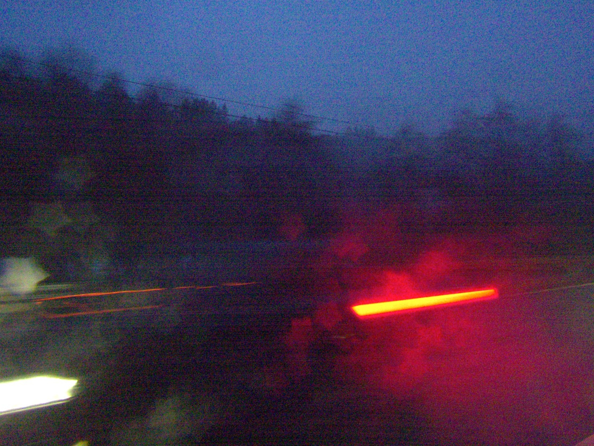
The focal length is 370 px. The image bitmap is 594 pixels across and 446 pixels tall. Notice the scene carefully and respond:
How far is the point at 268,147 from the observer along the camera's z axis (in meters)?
27.8

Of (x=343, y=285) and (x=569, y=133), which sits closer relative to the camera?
(x=343, y=285)

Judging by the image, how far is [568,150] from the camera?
45.5 m

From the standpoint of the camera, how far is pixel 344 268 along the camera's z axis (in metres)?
3.42

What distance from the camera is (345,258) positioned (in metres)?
3.45

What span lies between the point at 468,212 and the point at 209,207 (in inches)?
1072

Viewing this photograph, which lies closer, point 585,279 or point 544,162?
point 585,279

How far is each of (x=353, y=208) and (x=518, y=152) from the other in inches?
820

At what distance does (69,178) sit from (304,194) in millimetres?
17237

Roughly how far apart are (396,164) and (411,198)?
17.2m

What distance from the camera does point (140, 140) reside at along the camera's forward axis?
29208 mm

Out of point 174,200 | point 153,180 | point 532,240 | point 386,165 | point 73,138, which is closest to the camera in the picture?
point 73,138

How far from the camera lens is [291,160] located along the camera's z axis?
90.6 feet

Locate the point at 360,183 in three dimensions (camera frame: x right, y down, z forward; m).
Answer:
(11.29, -6.74, 65.92)

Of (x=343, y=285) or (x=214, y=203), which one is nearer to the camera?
(x=343, y=285)

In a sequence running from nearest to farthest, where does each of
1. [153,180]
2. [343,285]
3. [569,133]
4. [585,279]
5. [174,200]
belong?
[343,285] < [585,279] < [153,180] < [174,200] < [569,133]

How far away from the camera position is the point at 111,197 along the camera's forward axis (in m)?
29.3

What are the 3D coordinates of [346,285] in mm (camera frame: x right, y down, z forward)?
(437, 534, 3233)

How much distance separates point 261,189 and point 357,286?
26.1 meters

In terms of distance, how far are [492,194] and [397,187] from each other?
961 centimetres

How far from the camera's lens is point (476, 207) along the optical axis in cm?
3676

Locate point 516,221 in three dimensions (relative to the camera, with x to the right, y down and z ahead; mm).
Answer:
(26191, -167, 44217)

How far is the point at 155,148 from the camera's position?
29.7m
